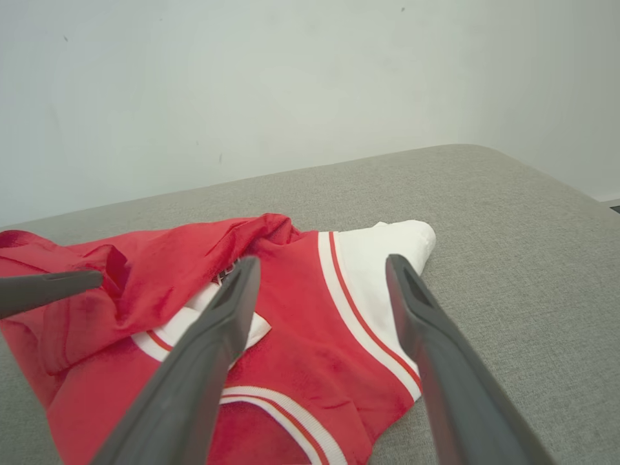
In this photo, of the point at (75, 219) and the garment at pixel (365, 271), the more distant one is the point at (75, 219).
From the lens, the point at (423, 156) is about 0.48 m away.
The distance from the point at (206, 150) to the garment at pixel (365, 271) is 0.53 m.
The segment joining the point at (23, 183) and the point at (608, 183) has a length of 1.30 m.
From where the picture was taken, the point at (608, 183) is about 0.71 m away.
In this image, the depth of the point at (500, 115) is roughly 0.64 m.
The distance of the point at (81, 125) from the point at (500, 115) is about 0.82 m.
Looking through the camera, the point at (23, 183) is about 0.67 m away.
